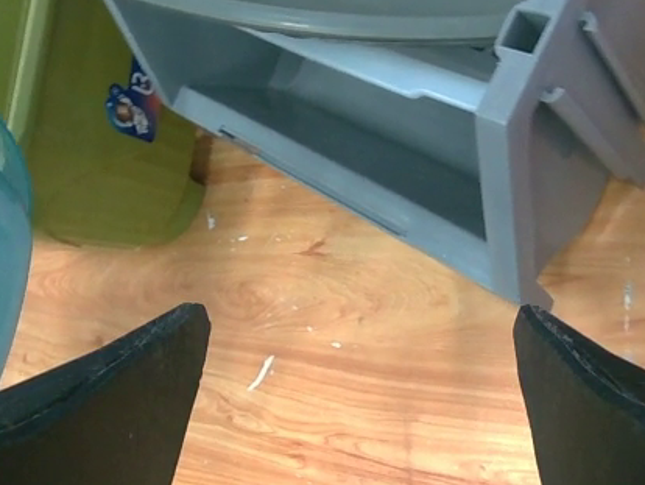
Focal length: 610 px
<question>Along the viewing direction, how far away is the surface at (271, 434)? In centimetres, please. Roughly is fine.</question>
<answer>about 44cm</answer>
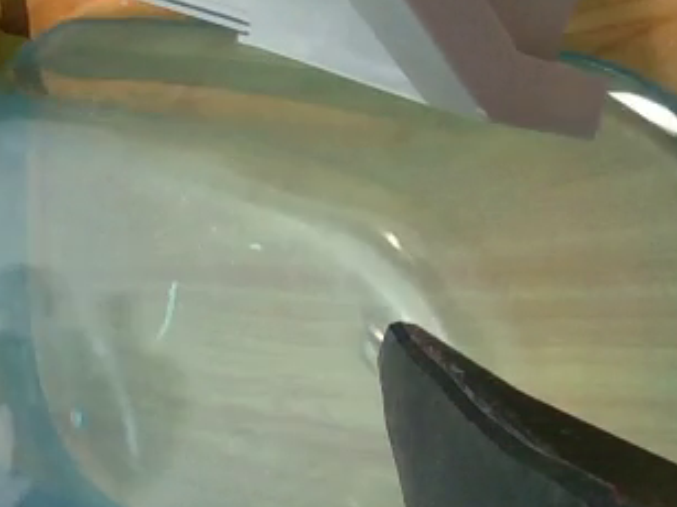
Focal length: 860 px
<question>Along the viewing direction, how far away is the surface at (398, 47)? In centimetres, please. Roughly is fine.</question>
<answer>about 15cm</answer>
